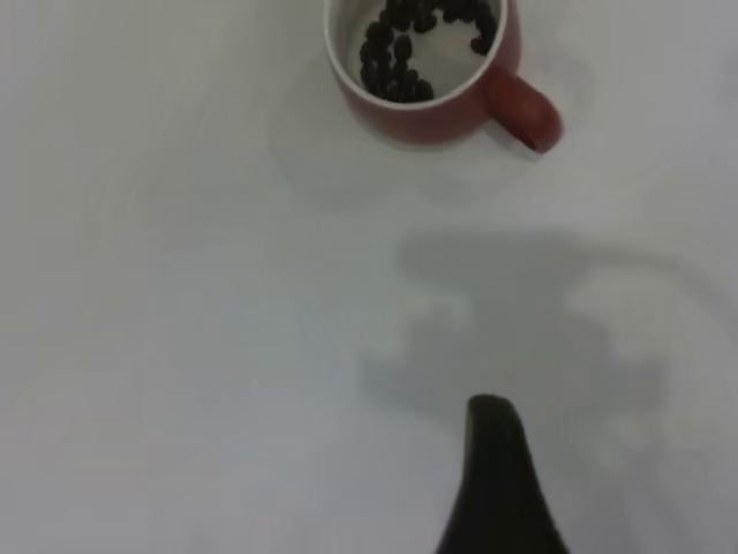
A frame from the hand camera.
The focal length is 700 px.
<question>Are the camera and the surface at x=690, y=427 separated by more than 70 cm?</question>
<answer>No</answer>
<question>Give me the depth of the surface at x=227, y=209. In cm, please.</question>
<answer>Maybe 43.4 cm.</answer>
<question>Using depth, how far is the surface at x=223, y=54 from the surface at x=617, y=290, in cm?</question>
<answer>About 26.9 cm apart.</answer>
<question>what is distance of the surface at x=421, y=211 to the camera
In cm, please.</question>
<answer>41.3 cm or so.</answer>
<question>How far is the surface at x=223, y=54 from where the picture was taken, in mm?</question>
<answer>I'd say 427 mm.</answer>
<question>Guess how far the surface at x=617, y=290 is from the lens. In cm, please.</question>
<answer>The camera is 39.5 cm from the surface at x=617, y=290.</answer>
